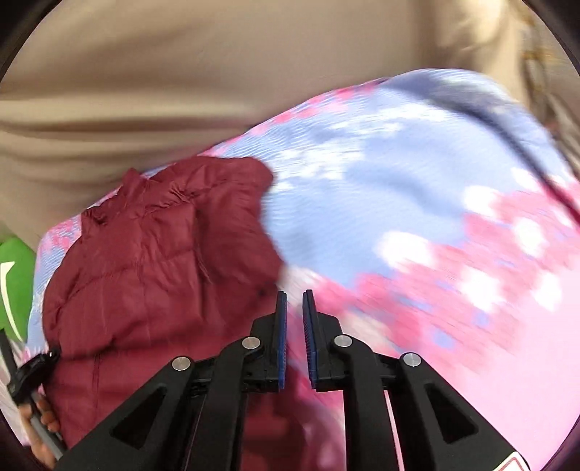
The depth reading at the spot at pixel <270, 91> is 11 in.
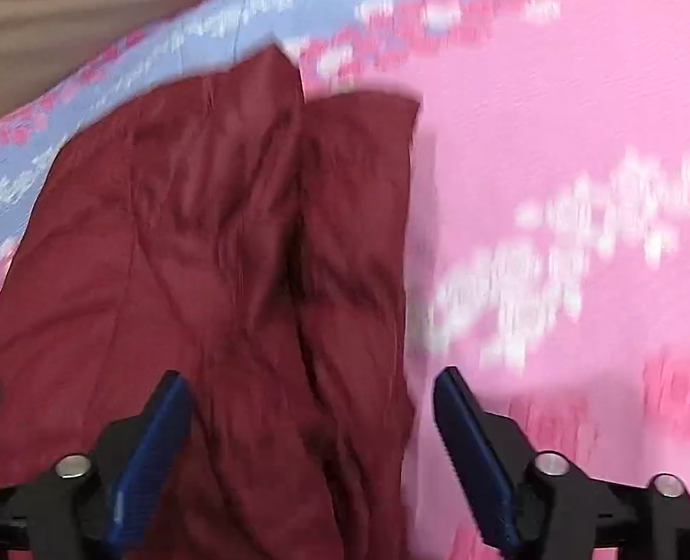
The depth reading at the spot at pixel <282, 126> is 8 in.
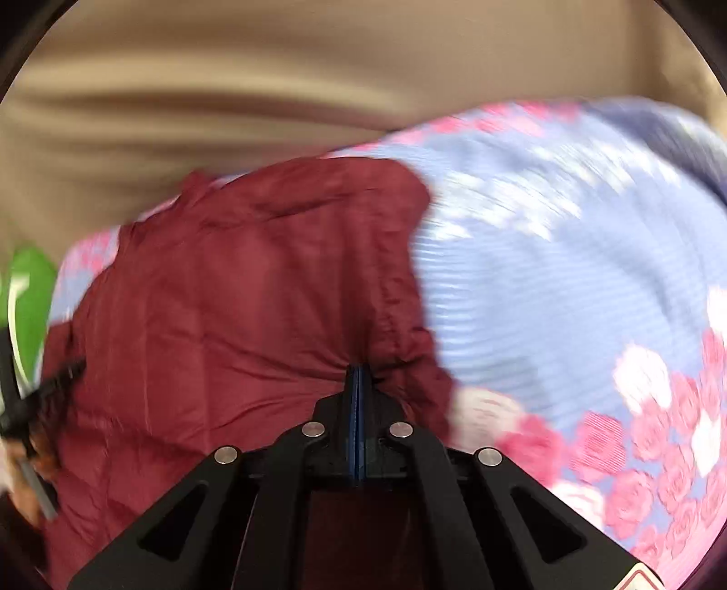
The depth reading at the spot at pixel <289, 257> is 6 in.
